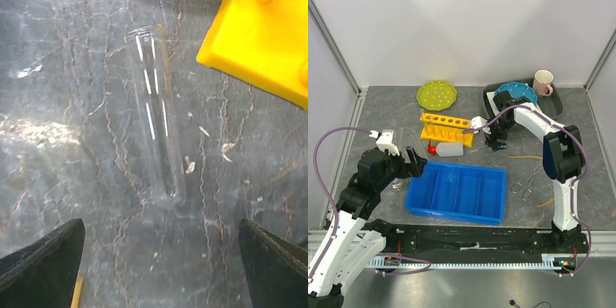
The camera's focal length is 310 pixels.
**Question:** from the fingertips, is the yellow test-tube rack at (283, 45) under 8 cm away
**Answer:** No

